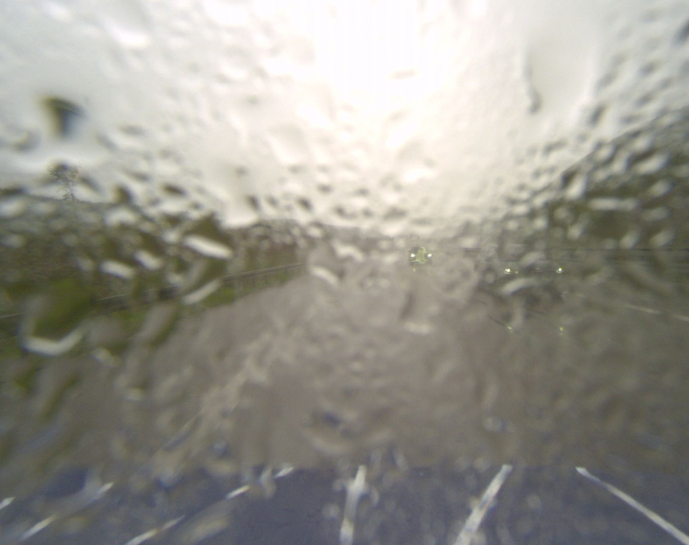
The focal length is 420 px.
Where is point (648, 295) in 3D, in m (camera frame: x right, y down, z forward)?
(12.13, 0.88, 16.42)

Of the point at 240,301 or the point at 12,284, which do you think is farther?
the point at 240,301

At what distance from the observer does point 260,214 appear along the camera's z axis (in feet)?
155

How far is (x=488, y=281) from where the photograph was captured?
1466 cm

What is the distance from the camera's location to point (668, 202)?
6437 centimetres

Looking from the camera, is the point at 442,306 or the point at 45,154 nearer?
the point at 442,306

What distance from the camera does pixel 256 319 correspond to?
1046cm

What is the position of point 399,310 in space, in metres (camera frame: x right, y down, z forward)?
(1.46, 0.96, 11.16)

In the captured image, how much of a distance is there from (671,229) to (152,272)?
2367 inches

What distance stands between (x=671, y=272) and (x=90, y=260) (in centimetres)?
2126

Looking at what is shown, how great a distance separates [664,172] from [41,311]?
94.6m

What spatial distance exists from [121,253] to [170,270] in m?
2.08

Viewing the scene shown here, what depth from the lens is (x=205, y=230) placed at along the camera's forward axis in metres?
32.9

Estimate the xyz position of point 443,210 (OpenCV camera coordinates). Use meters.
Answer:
(0.68, -0.43, 2.85)

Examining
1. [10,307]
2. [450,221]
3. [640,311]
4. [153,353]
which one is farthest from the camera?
[10,307]

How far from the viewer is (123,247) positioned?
19124mm

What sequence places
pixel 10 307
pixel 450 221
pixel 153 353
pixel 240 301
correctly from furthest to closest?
pixel 240 301
pixel 10 307
pixel 153 353
pixel 450 221

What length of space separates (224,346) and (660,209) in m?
76.8

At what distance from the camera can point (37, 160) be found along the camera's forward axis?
51.2ft

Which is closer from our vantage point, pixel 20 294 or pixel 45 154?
pixel 20 294

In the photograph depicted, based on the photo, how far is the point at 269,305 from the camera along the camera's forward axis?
13198mm

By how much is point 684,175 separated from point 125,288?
90.6 meters

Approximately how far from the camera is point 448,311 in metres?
10.7
